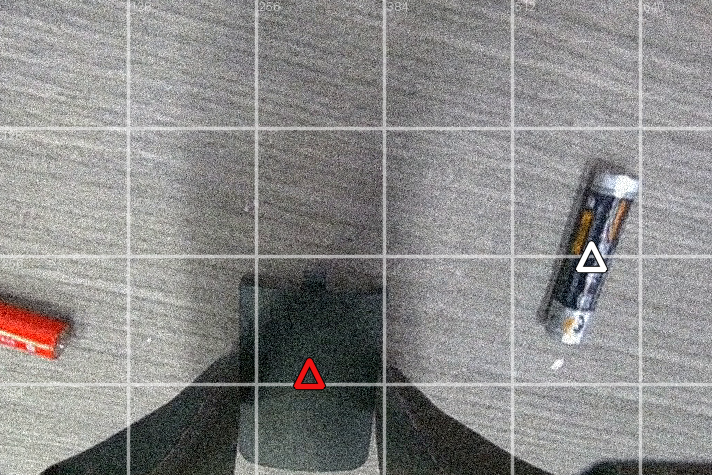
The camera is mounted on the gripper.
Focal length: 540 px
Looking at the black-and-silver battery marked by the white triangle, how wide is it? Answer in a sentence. The black-and-silver battery marked by the white triangle measures 0.4 inches across.
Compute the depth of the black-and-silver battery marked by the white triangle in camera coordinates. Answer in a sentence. Seen from the camera, the black-and-silver battery marked by the white triangle lies at a depth of 5.0 inches.
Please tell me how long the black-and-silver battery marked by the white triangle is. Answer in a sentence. The span of the black-and-silver battery marked by the white triangle along its longest direction is 1.6 inches.
